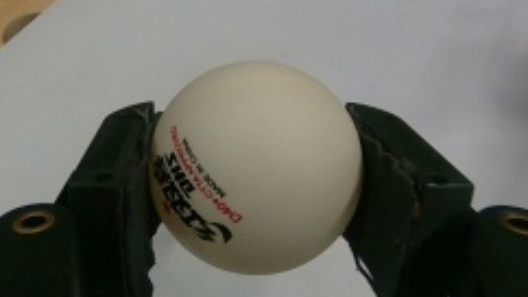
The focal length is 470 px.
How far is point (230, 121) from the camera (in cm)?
8.2
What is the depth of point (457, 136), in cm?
30.2
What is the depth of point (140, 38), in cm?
36.7
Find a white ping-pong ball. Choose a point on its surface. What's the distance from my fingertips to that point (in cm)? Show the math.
Where the fingertips would meet: pixel (248, 154), depth ≈ 11.2 cm
White ping-pong ball: pixel (254, 145), depth ≈ 8.1 cm
Ahead = object depth − fingertip depth = 8.1 − 11.2 = -3.1 cm
Right of the fingertips ≈ -0.2 cm
Down from the fingertips ≈ -0.3 cm
Total distance = √(ahead² + right² + down²) = √((-3.1)² + (-0.2)² + (-0.3)²) = 3.1 cm
